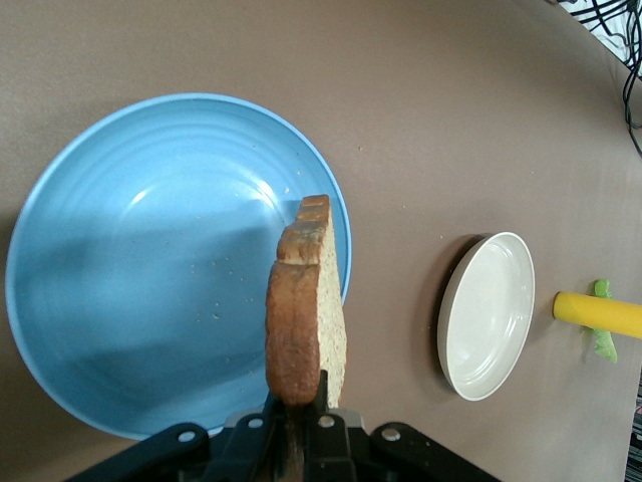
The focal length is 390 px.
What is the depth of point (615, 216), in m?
0.807
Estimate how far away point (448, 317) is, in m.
0.395
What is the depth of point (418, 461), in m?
0.097
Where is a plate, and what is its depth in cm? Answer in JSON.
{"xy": [120, 301], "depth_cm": 21.1}
